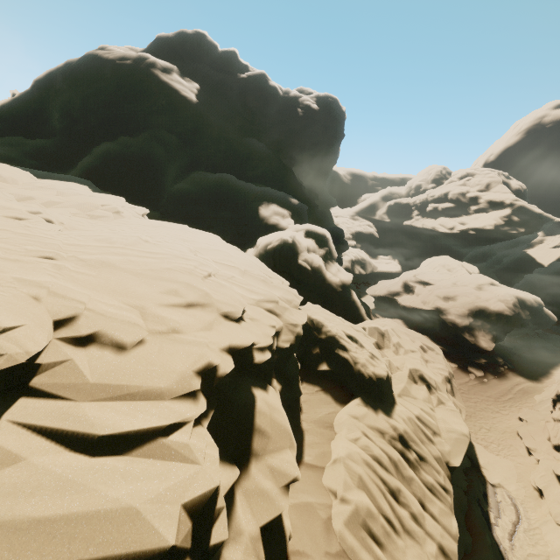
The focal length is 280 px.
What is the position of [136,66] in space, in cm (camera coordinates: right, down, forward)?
(-1612, -2396, 3136)

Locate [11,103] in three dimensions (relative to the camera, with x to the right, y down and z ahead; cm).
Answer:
(-3040, -1998, 3173)

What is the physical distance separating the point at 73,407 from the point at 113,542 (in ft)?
6.81

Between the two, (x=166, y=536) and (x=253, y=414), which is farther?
(x=253, y=414)

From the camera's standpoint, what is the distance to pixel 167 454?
183 inches

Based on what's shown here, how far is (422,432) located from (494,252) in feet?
199

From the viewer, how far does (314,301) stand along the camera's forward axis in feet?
77.3

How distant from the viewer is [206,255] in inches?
534

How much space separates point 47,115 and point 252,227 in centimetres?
2780

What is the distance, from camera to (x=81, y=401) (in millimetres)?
4711

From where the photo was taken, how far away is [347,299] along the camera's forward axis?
75.9ft

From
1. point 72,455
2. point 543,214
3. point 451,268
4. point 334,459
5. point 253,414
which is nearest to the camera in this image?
point 72,455

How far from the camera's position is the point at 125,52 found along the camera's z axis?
1280 inches

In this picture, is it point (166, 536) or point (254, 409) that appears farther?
point (254, 409)

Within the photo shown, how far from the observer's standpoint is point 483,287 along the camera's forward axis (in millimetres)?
31219

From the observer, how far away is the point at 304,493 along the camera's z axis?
880cm

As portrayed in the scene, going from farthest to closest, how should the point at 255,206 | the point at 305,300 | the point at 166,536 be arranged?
the point at 255,206 > the point at 305,300 > the point at 166,536

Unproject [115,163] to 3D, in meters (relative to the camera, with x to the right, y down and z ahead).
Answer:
(-15.90, -11.32, 27.14)

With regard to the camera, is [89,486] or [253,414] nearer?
[89,486]

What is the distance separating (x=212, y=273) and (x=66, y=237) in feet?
15.5

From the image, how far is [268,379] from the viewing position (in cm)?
959

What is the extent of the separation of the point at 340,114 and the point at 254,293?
162ft

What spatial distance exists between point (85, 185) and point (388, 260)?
168ft
